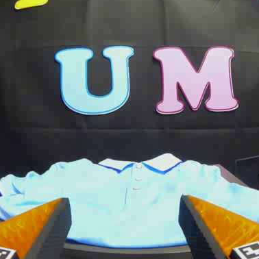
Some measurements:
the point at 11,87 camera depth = 0.881 m.
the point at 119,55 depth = 0.880 m.
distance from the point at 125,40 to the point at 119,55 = 0.078 m.
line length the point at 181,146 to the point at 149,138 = 0.141 m.
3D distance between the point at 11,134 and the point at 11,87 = 0.243 m.
